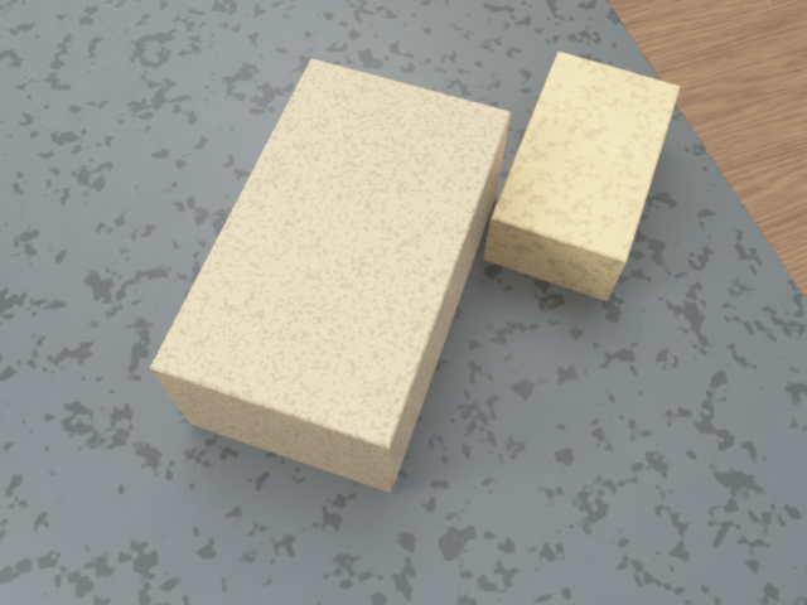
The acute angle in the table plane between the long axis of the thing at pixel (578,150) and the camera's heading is 21 degrees.
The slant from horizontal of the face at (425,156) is 0 degrees.
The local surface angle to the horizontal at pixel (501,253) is 90 degrees.
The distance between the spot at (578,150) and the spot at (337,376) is 17 cm.
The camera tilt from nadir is 27 degrees.
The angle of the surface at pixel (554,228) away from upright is 89 degrees.
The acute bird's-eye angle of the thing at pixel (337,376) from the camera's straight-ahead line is 19 degrees.
